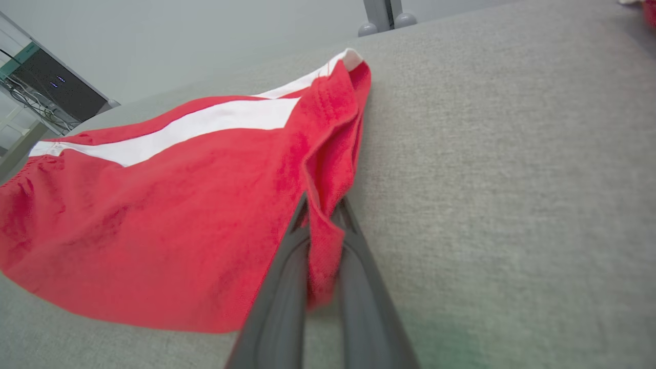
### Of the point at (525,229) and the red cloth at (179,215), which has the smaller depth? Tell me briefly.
The point at (525,229).

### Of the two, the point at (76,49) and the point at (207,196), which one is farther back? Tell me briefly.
I think the point at (76,49).

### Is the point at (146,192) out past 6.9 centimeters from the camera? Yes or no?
Yes.

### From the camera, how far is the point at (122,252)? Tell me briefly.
About 14.5 centimeters from the camera.

